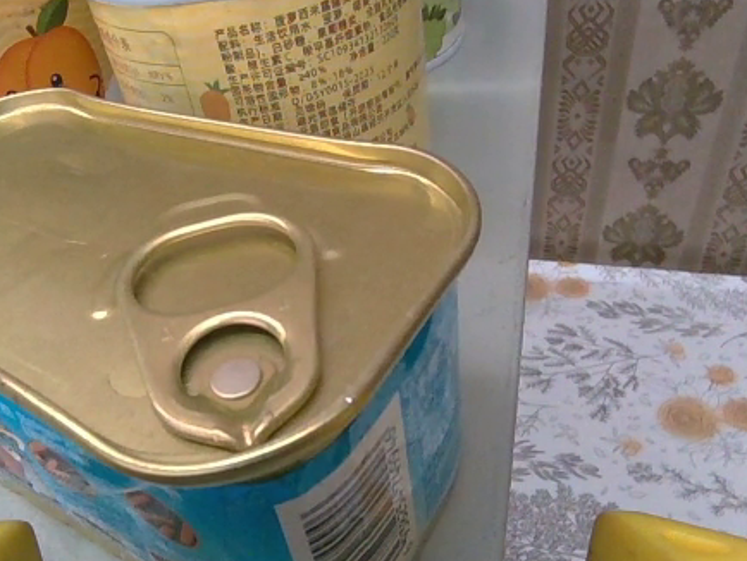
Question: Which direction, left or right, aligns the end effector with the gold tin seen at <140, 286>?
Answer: Left

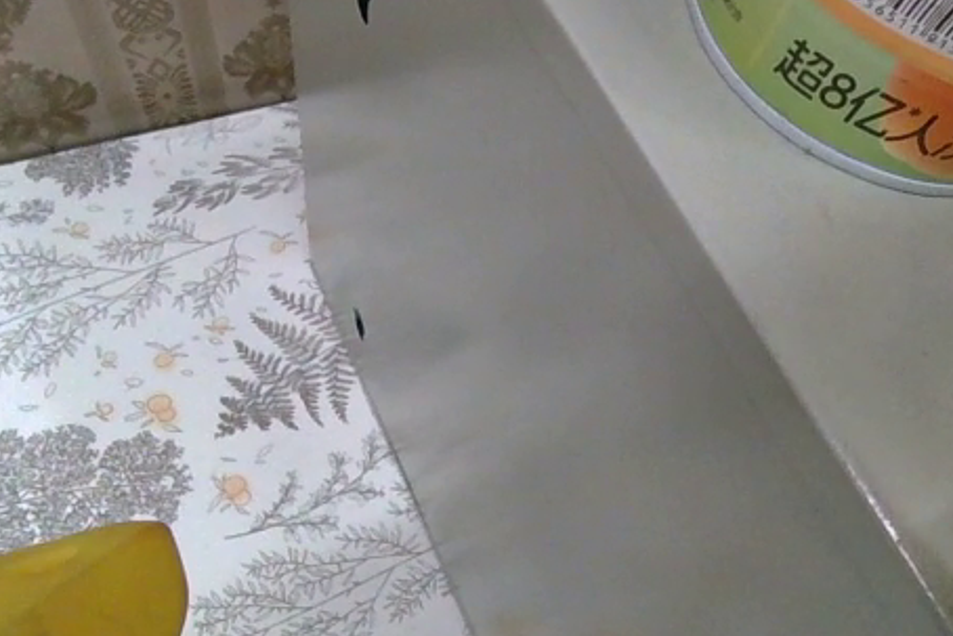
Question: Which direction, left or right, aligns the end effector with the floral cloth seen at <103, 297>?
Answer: Left

